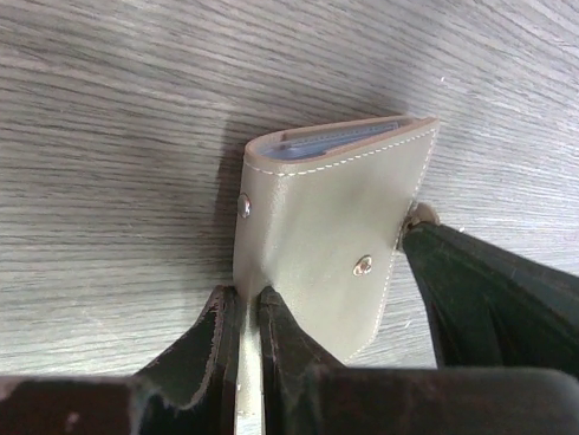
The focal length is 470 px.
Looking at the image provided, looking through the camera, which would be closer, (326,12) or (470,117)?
(326,12)

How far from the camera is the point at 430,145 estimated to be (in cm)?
16.3

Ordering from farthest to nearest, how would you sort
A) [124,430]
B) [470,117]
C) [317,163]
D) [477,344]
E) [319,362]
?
[470,117] > [477,344] > [317,163] > [319,362] > [124,430]

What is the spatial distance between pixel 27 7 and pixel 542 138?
0.229m

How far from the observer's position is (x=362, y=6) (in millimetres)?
131

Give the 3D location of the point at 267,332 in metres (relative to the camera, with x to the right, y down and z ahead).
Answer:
(-0.005, 0.025, 0.101)

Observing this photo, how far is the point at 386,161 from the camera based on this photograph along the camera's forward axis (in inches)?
5.76

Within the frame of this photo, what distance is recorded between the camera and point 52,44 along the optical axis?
0.297 ft

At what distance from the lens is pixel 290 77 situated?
0.129 m

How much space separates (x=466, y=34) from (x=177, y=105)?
10.5 centimetres

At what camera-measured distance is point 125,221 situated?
0.122 metres

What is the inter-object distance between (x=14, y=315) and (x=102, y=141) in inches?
2.09

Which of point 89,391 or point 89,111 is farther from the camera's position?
point 89,111

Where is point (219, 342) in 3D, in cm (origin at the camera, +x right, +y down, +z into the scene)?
(-1.5, 2.6, 9.5)

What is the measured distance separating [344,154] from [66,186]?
7.2 centimetres

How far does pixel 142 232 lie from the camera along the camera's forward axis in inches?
4.98

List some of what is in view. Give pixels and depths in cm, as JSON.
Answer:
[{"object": "card holder", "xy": [321, 234], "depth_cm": 14.2}, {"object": "credit cards", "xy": [333, 136], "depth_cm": 13.8}]

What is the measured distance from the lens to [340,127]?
14.4 cm
